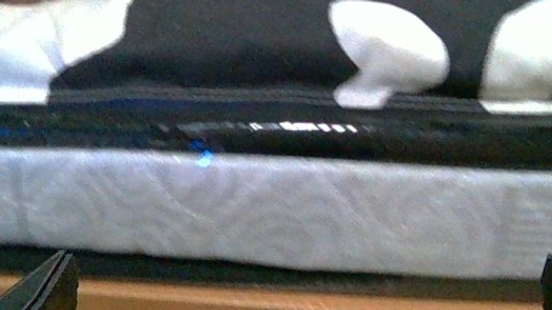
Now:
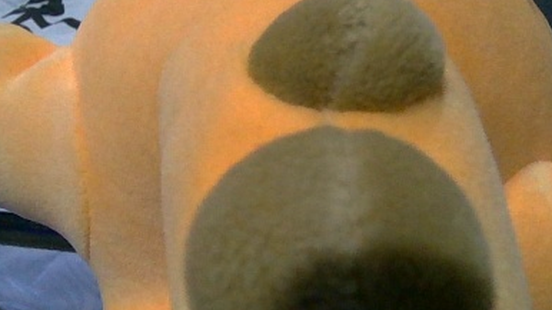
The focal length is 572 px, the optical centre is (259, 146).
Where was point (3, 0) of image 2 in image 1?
out of view
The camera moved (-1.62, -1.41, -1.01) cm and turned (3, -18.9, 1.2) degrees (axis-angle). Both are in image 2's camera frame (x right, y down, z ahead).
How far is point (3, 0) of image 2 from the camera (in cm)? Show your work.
In image 1: out of view, so can't triangulate
Depth ≈ 56.6 cm
